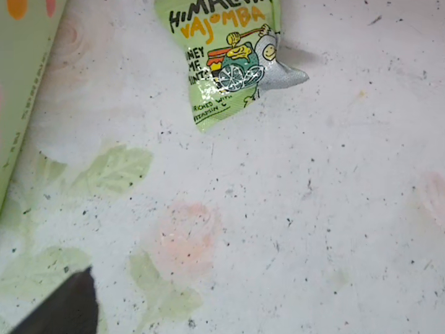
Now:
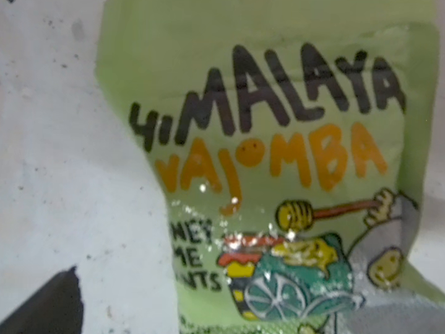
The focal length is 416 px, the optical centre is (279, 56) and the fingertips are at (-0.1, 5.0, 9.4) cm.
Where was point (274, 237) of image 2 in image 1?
[227, 48]
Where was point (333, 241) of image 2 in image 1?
[248, 45]
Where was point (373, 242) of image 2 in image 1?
[262, 42]
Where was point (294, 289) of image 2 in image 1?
[237, 70]
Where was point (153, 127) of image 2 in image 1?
[178, 17]
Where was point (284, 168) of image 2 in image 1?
[227, 22]
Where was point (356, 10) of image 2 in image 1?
out of view
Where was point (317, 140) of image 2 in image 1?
[239, 12]
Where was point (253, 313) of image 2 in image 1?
[223, 87]
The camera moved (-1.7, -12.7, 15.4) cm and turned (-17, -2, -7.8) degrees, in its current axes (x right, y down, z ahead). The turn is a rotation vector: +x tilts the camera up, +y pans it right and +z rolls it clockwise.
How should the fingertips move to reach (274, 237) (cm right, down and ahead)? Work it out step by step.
Match in image 1: (227, 48)
Lens distortion: small
With the camera's turn undone = (227, 48) rotated by (17, 2, 7.8) degrees = (250, -86)
Disparity in y = -86 - 237 = -323 px
Pixels from centre = -86 - 56 = -142 px
Depth = (focal length * move down - pixels from centre * move ahead) / disparity = (416 * (-12.7) - (-142) * 15.4) / (-323) = (-5283.2 - (-2186.8)) / (-323) = -3096.4 / (-323) = 9.6 cm
Right of the camera ~ -0.1 cm
Down from the camera ~ 3.9 cm
From the fingertips = (right, down, depth) - fingertips = (-0.1, 3.9, 9.6) - (-0.1, 5.0, 9.4) = (0.0, -1.1, 0.2) cm
Is that point where the fingertips would close? maybe
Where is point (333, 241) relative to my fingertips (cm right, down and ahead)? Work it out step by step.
Match in image 1: (248, 45)
Lens distortion: small
With the camera's turn undone = (248, 45) rotated by (17, 2, 7.8) degrees = (272, -86)
Disparity in y = -86 - 241 = -327 px
Pixels from centre = -86 - 56 = -142 px
Depth = (focal length * move down - pixels from centre * move ahead) / disparity = (416 * (-12.7) - (-142) * 15.4) / (-327) = (-5283.2 - (-2186.8)) / (-327) = -3096.4 / (-327) = 9.5 cm
Right of the camera ~ 1.2 cm
Down from the camera ~ 3.9 cm
From the fingertips = (right, down, depth) - fingertips = (1.2, 3.9, 9.5) - (-0.1, 5.0, 9.4) = (1.3, -1.1, 0.1) cm
Is that point where the fingertips would close? maybe
